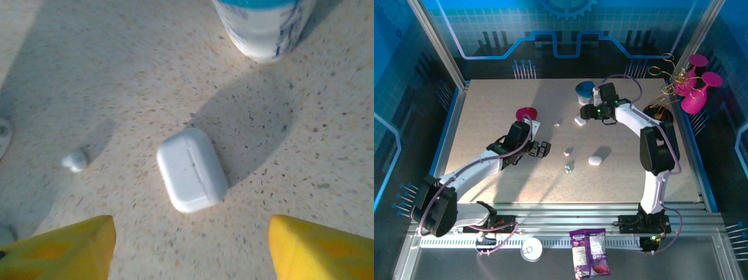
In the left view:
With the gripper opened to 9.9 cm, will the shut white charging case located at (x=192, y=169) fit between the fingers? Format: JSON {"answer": true}
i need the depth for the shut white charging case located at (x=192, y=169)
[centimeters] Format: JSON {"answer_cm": 16.3}
